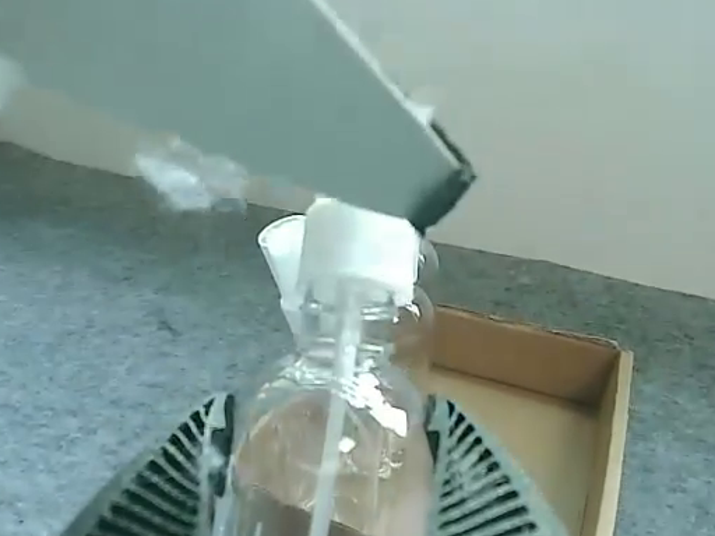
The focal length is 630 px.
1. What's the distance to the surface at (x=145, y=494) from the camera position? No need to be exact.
Roughly 9 centimeters.
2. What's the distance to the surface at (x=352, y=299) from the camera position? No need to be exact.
Roughly 12 centimeters.
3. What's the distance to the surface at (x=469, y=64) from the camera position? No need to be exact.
Roughly 44 centimeters.
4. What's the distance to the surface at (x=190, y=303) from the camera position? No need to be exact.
Roughly 43 centimeters.
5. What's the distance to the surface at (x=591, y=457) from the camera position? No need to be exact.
Roughly 30 centimeters.
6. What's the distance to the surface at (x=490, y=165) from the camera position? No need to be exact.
Roughly 47 centimeters.
